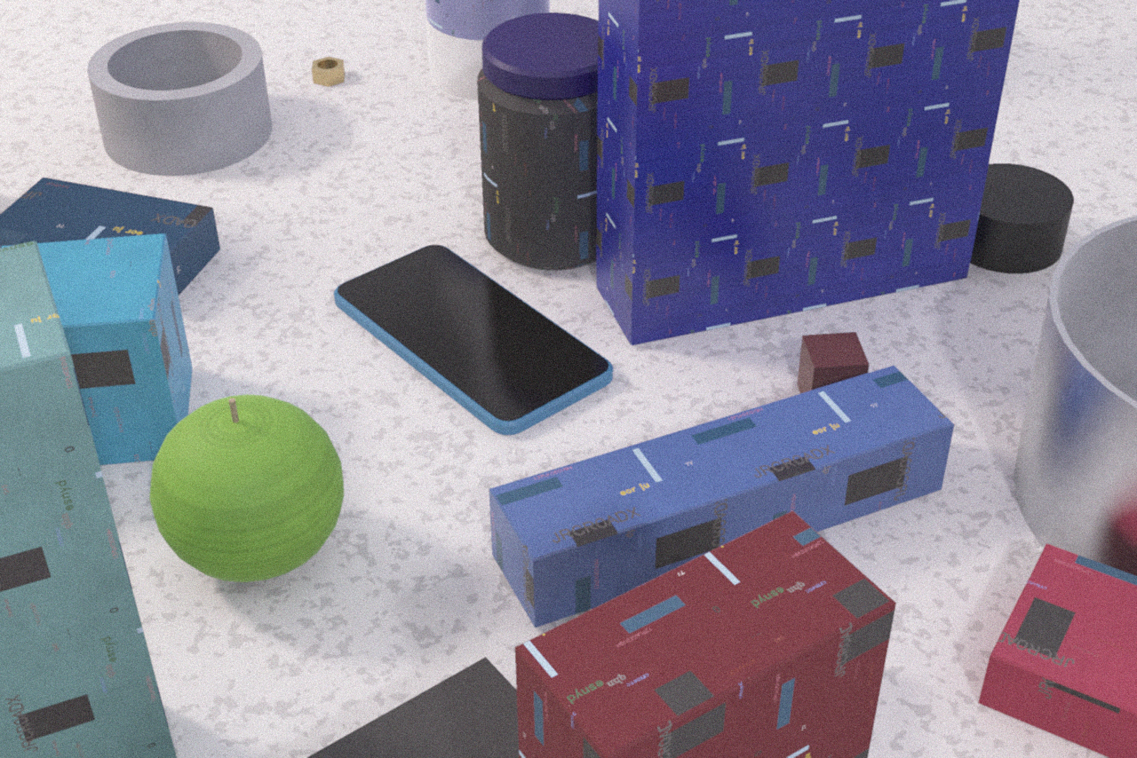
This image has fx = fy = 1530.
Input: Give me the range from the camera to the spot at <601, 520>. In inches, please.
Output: 23.1
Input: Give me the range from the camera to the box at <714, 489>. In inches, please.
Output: 23.7
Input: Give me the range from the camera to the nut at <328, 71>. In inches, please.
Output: 37.1
